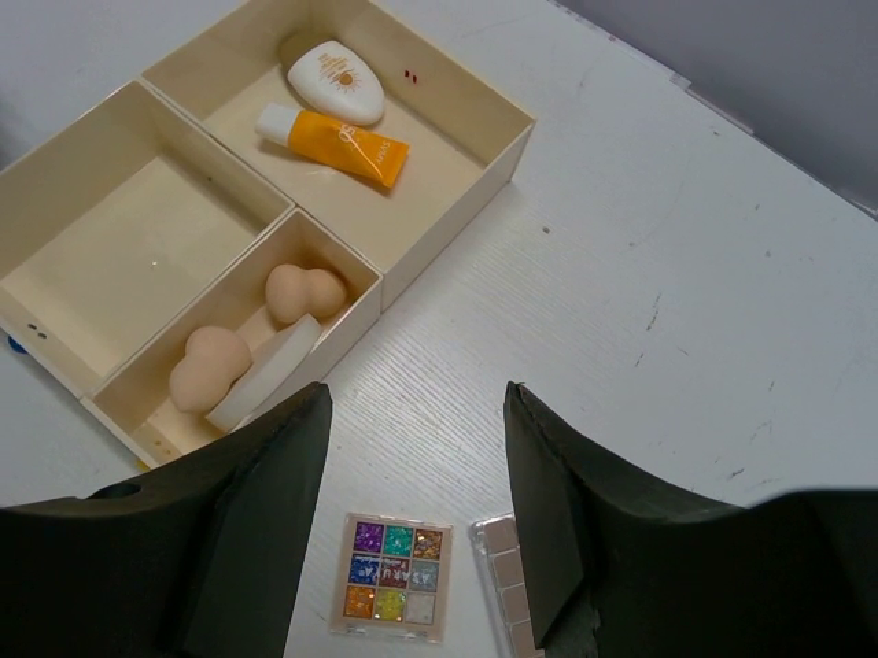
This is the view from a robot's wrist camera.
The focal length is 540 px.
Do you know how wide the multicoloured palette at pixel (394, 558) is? I'd estimate 68 mm.
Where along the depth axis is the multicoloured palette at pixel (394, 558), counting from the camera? 342 mm or so.
